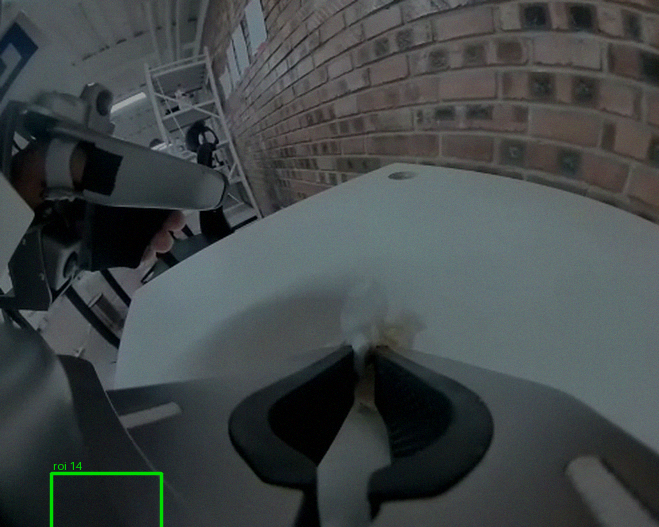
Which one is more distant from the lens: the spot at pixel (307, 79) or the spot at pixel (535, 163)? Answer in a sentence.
The spot at pixel (307, 79) sits farther back.
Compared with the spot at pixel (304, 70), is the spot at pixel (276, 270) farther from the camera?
Nope.
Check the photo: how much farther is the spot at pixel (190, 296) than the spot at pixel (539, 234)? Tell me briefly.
Something like 0.077 meters.
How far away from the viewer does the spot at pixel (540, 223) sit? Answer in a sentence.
The spot at pixel (540, 223) sits about 0.149 meters away.
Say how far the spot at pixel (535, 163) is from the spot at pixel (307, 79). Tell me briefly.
Just about 0.719 meters.
